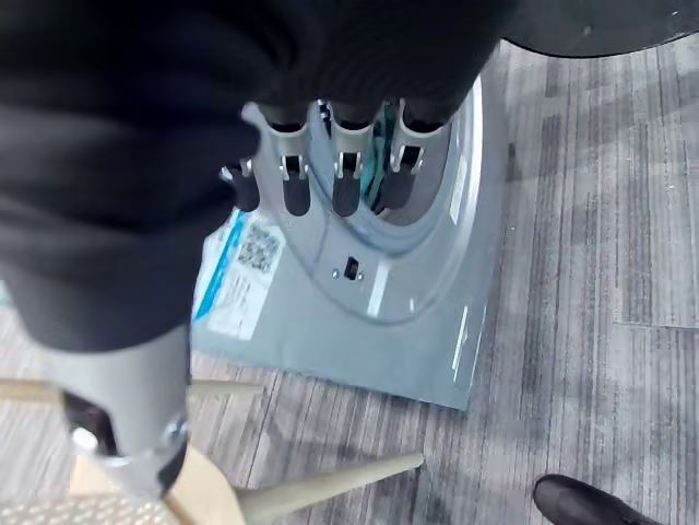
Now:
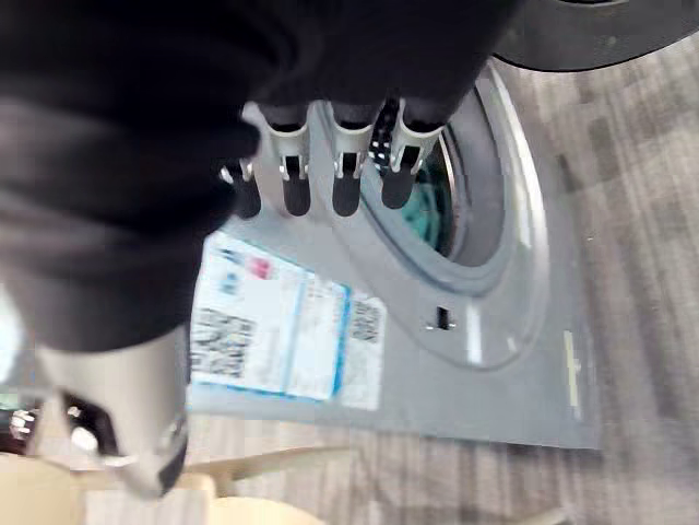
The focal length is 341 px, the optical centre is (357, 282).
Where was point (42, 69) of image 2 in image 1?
[76, 78]
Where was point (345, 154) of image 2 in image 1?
on the gripper
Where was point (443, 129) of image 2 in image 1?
on the gripper
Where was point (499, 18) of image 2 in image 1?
on the gripper
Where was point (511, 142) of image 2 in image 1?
on the gripper
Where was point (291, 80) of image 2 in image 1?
on the gripper
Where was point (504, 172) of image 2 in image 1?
on the gripper
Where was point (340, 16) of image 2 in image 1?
on the gripper
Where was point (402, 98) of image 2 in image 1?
on the gripper
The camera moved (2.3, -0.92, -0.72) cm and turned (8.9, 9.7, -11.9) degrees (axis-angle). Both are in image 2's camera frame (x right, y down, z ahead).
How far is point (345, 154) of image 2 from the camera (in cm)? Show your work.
In image 1: it moves with the camera, so can't triangulate
Depth by eye ≈ 14.5 cm
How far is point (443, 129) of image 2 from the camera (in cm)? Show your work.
In image 1: it moves with the camera, so can't triangulate
Depth by eye ≈ 6.3 cm
